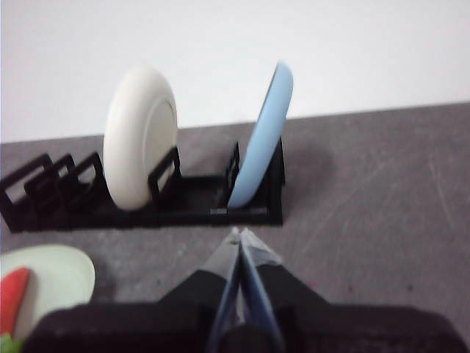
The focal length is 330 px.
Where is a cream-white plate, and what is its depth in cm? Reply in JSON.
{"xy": [139, 147], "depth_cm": 38.8}
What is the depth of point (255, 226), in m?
0.429
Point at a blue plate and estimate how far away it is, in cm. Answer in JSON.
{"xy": [264, 137], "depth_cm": 33.9}
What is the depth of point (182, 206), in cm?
48.7
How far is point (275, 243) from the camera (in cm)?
39.6
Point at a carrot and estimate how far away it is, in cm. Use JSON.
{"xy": [12, 293], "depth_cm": 34.5}
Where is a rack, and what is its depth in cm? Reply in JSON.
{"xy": [183, 198], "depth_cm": 50.6}
